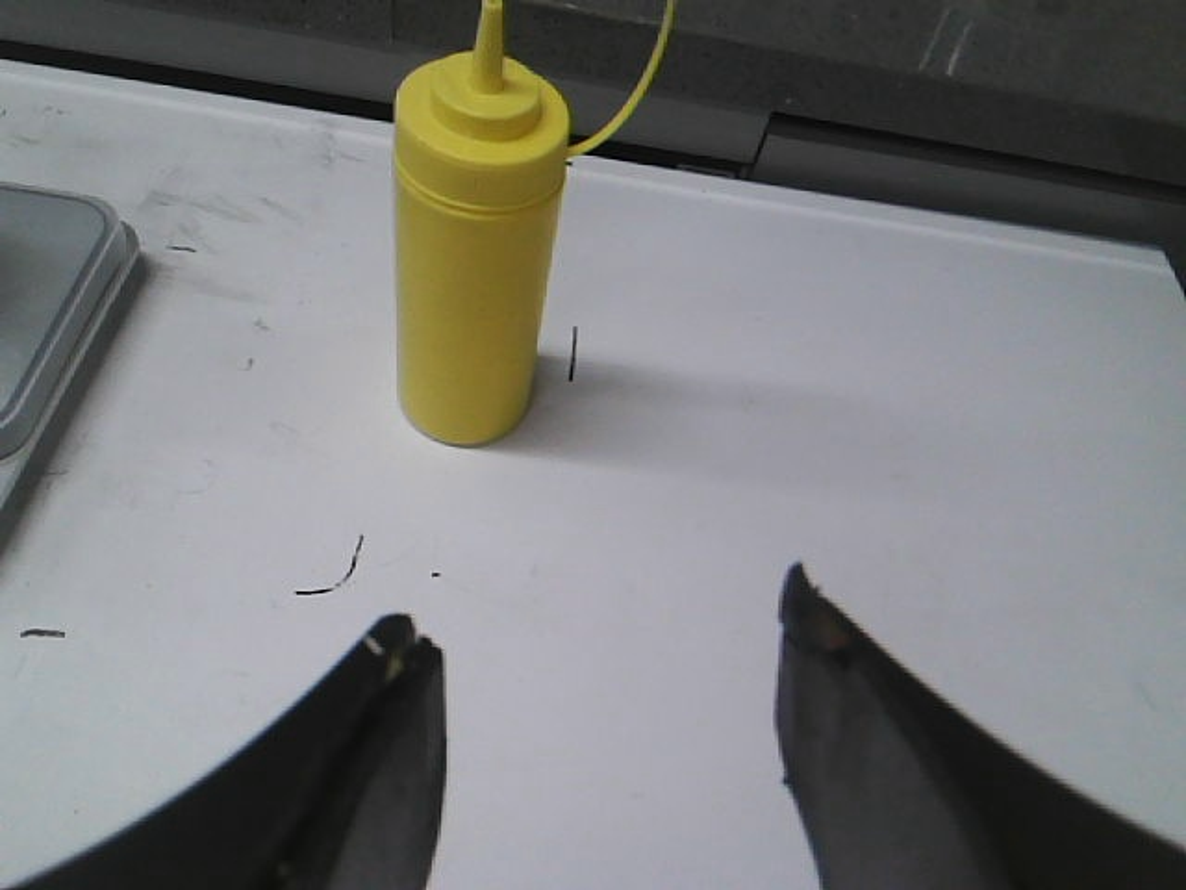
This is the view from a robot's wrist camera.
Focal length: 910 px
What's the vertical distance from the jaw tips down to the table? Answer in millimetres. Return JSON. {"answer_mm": 243}
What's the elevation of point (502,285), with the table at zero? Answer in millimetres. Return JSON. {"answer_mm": 108}
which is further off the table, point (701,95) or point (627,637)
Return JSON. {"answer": "point (701,95)"}
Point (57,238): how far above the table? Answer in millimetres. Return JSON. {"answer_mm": 38}
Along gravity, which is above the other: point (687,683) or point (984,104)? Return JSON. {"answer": "point (984,104)"}
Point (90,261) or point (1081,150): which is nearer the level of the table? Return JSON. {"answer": "point (90,261)"}
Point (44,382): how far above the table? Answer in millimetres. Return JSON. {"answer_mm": 30}
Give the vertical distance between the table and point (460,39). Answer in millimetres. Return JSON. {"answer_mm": 63}
